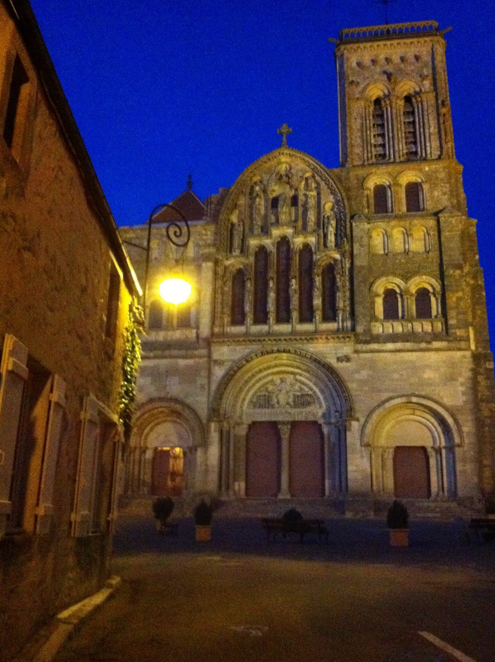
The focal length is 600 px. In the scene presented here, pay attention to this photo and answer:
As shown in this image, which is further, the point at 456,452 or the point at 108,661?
the point at 456,452

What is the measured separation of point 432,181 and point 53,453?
81.6ft

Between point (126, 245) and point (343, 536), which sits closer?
point (343, 536)

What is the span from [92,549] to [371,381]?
1803 centimetres

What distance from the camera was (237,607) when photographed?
7709 mm

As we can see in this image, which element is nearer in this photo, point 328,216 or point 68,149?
point 68,149

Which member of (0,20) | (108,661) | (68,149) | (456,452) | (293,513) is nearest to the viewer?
(0,20)

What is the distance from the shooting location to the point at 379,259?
85.9 feet

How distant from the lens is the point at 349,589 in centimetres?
895

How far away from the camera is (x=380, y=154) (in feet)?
94.9

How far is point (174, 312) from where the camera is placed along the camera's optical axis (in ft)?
89.1

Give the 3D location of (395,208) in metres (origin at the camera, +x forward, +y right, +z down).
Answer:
(27.08, 6.65, -5.53)

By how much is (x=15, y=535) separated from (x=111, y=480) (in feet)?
13.5

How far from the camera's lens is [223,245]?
27687 millimetres

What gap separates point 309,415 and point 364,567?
1403 centimetres

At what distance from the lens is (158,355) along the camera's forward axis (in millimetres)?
26298

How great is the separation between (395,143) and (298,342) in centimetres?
1114

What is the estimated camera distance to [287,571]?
10886 millimetres

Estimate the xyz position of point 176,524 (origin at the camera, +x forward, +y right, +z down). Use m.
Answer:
(17.67, -2.08, 5.68)

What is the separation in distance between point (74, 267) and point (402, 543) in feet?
39.8

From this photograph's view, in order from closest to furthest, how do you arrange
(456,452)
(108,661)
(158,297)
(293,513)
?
1. (108,661)
2. (293,513)
3. (456,452)
4. (158,297)

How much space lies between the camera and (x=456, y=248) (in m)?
25.4

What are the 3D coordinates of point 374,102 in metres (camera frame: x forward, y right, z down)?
(30.04, 6.35, -11.44)
